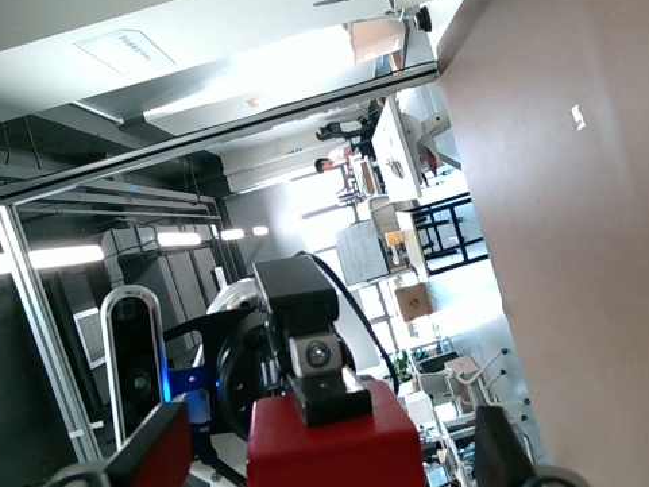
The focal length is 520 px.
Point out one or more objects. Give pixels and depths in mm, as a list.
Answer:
- block [333, 471]: 143 mm

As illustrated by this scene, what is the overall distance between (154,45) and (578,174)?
8.528 ft

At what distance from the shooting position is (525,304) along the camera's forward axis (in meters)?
1.153

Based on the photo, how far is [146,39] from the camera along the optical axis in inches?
106.17

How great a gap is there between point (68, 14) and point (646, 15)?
2.583m

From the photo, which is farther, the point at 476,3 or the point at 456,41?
the point at 456,41

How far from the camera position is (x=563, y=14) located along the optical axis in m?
0.615

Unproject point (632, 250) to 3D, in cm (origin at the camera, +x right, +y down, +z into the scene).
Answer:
(38.2, 0.9, 61.6)

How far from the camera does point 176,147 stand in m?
1.369

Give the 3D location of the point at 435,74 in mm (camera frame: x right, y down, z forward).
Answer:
(284, -432, 1307)

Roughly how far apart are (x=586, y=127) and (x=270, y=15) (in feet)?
8.045

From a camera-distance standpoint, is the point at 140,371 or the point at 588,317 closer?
the point at 140,371

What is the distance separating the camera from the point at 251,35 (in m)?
2.948

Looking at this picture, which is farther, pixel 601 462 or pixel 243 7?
pixel 243 7

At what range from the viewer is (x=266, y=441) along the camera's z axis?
0.491 feet

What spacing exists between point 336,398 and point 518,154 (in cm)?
85.9

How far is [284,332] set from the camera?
0.634ft

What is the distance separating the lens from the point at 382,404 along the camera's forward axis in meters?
0.165
